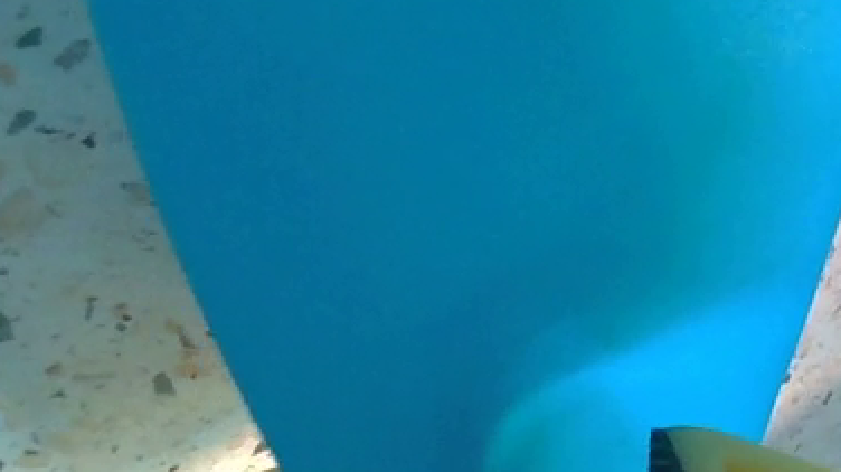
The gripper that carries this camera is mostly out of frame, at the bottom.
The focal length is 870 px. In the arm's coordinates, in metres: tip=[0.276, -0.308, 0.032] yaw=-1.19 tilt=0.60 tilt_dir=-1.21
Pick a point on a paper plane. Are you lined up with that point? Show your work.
Paper plane: pixel (499, 124)
Where the gripper would land if it went straight down: (523, 427)
Gap right in the picture ≈ 0.000 m
Gap up in the picture ≈ 0.037 m
Picture right, in the arm's axes = (cos(yaw), sin(yaw)) = (cos(-1.19), sin(-1.19)) = (0.372, -0.928)
Picture up, in the arm's axes = (-sin(yaw), cos(yaw)) = (0.928, 0.372)
Move = gap right · picture right + gap up · picture up = 0.000 · (0.372, -0.928) + 0.037 · (0.928, 0.372) = (0.034, 0.014) m
Target = tip + move = (0.276, -0.308) + (0.034, 0.014) = (0.310, -0.294) m
Distance to move = √(0.034² + 0.014²) = 0.037 m
Lined up (within 0.02 m)? 0.037 ≥ 0.02, so no
